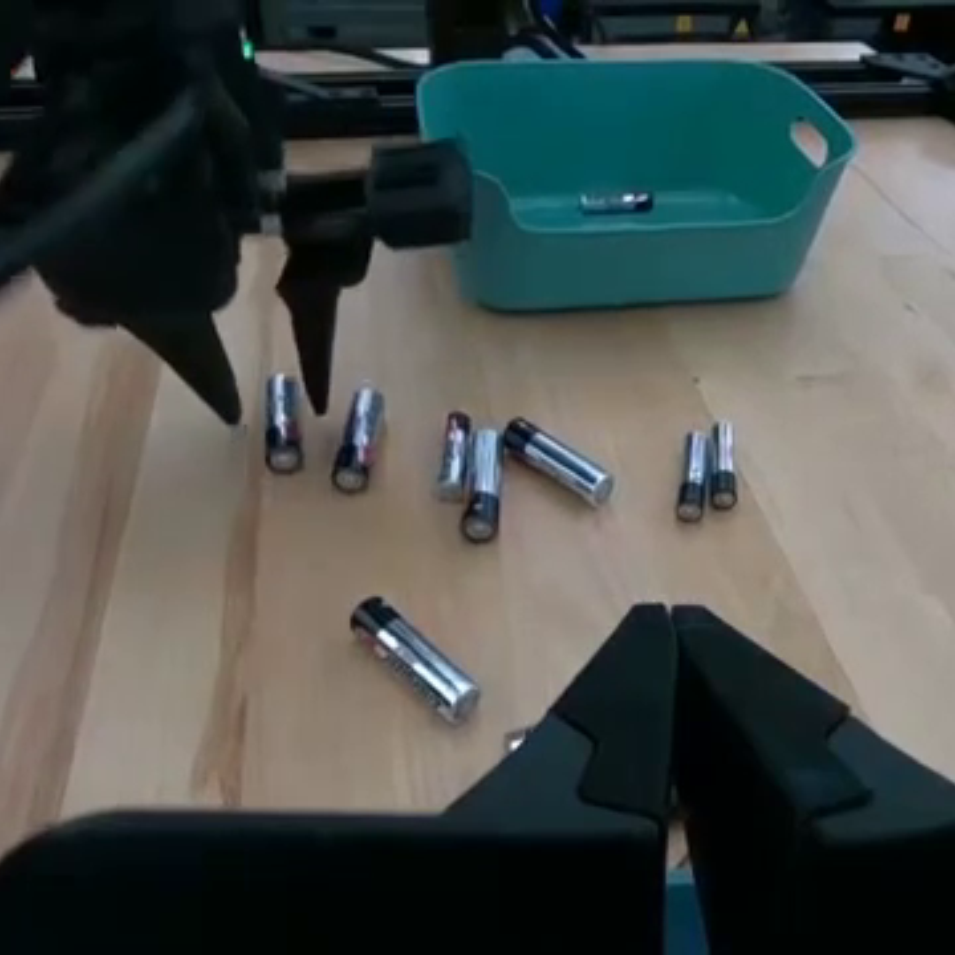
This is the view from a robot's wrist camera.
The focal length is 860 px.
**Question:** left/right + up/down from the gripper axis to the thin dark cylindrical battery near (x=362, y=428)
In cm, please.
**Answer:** 10.2 to the left, 4.4 down

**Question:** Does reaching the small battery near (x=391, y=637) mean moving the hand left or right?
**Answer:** left

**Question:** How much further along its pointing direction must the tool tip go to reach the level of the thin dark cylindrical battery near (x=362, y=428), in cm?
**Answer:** 23.1

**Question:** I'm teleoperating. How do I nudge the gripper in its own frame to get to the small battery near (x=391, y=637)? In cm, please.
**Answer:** 7.3 to the left, 8.4 down, 13.9 forward

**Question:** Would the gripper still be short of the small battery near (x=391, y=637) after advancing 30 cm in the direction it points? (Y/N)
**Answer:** N.

